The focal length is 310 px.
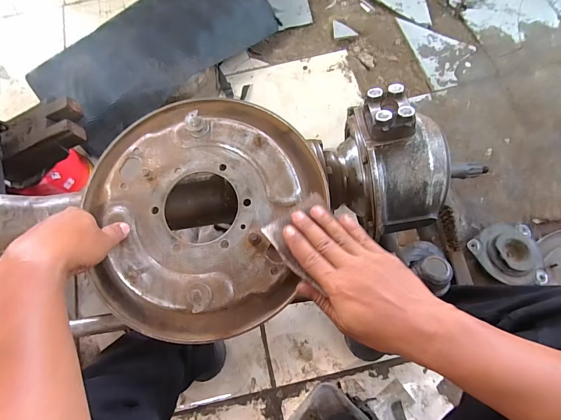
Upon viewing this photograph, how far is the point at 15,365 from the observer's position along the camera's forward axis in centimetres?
21.0

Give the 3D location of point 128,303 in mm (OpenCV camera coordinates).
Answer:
(-178, 110, 362)

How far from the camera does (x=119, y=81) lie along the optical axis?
73.9 cm

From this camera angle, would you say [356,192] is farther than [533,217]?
No

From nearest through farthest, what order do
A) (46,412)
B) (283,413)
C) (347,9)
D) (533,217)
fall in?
(46,412) → (283,413) → (533,217) → (347,9)

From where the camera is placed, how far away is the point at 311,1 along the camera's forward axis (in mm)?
955

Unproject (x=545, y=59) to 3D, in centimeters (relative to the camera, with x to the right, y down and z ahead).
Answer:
(70.2, -39.8, 85.1)

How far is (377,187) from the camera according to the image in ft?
1.236

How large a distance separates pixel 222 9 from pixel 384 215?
718mm

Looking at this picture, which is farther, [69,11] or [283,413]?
[69,11]

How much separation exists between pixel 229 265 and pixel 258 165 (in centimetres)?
12.8

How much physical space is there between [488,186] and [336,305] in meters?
0.644

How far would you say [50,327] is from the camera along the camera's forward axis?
0.233 meters

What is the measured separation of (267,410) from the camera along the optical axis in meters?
0.635

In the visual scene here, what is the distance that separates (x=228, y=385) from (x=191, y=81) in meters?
0.695

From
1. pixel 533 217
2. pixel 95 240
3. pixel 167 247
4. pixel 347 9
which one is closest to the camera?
pixel 95 240

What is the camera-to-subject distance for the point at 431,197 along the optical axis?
396mm

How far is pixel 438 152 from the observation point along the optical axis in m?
0.389

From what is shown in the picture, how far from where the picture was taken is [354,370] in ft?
2.146

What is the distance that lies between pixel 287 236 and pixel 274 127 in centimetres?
17.2

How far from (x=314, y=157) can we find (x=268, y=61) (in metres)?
0.617

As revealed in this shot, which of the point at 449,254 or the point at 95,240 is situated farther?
the point at 449,254

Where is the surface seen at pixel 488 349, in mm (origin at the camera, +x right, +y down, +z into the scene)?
(159, 107, 242)
